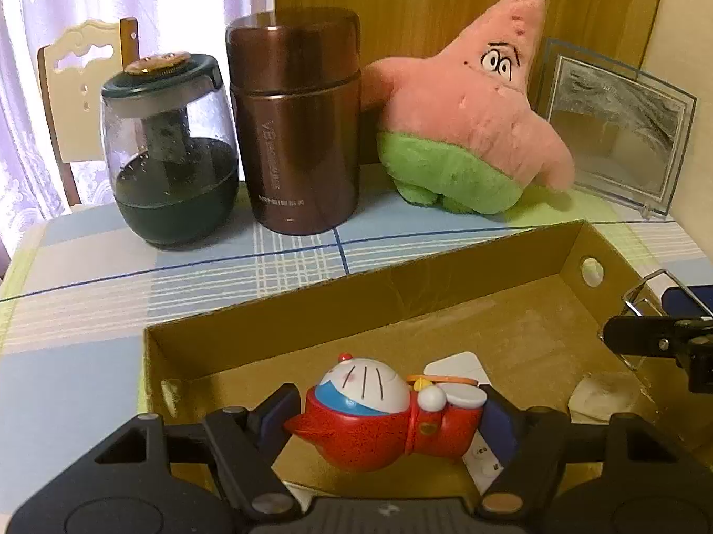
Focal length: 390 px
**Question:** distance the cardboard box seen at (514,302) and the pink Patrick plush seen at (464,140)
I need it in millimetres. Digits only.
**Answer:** 140

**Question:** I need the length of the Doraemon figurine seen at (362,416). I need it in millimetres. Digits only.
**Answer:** 58

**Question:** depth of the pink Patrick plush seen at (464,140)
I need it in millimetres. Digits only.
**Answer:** 307

